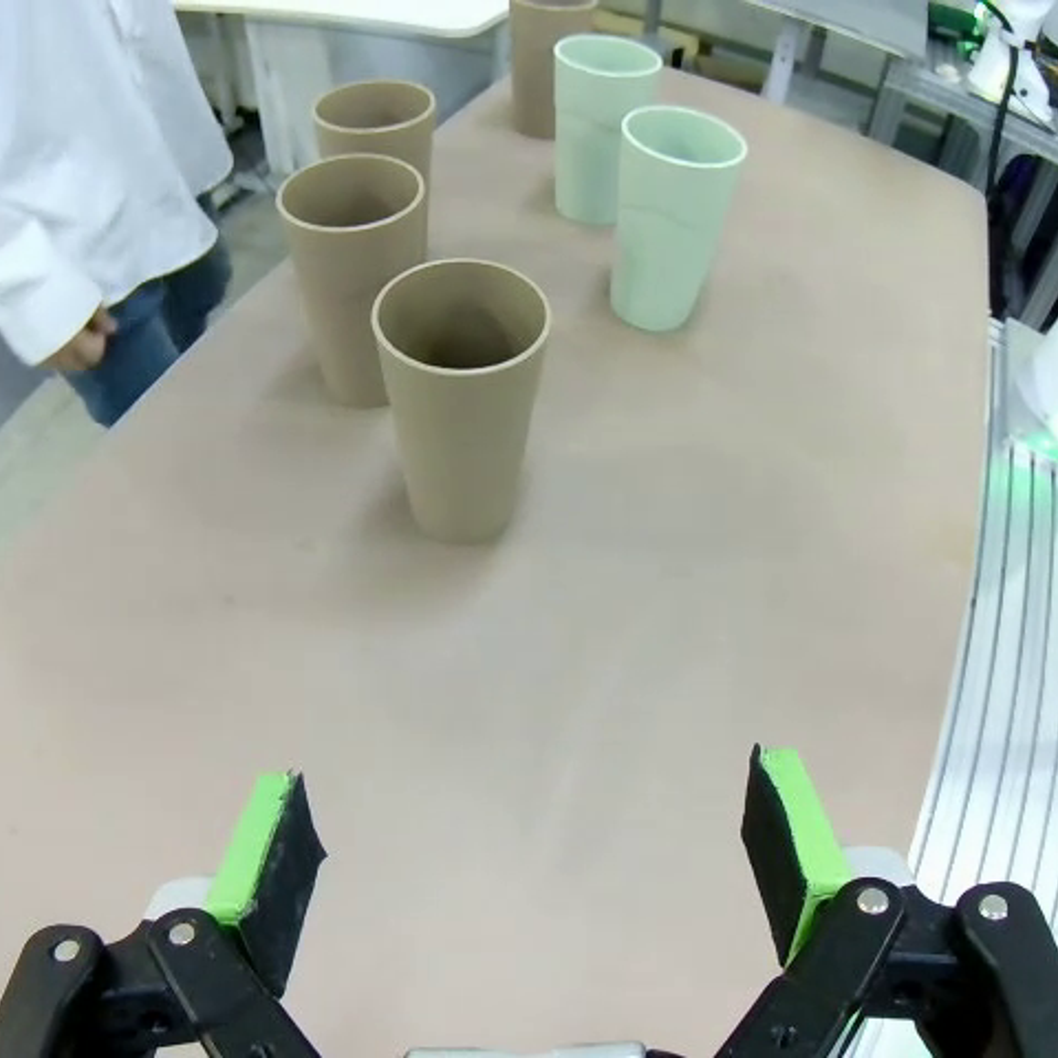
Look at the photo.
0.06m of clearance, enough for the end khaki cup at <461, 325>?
No

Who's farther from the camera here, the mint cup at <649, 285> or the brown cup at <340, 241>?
mint cup

